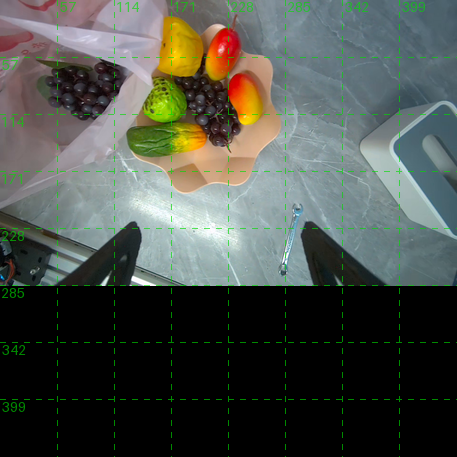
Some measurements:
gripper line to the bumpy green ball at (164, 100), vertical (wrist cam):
Up by 2.8 cm.
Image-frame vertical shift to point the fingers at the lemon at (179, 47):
Up.
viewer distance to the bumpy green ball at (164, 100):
23.6 cm.
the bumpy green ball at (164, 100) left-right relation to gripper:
Left.
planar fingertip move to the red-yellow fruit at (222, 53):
Right by 0.3 cm and up by 8.6 cm.
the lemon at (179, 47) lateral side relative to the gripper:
Left.
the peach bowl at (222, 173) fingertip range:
18.0 cm.
